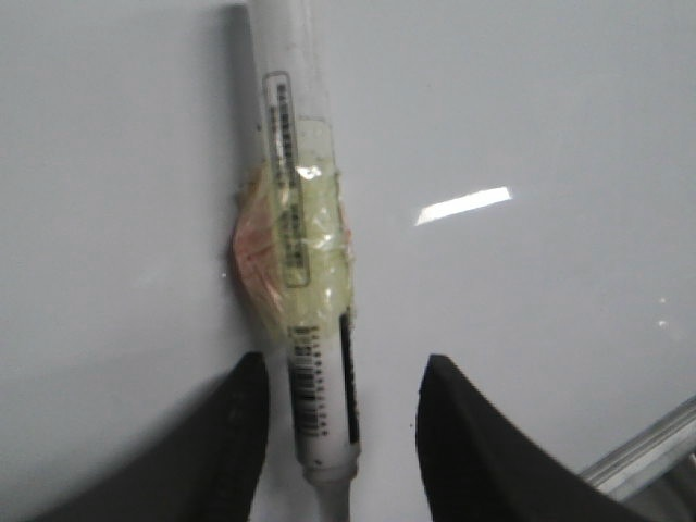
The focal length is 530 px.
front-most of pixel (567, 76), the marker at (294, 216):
the marker at (294, 216)
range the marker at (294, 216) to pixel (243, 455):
5 cm
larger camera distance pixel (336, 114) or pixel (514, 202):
pixel (514, 202)
